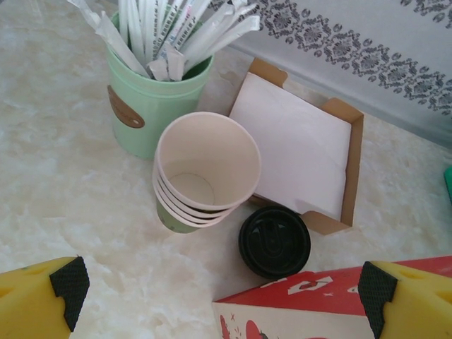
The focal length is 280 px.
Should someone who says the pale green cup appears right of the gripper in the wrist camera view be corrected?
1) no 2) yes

2

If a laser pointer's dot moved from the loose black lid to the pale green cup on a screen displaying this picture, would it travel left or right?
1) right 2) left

2

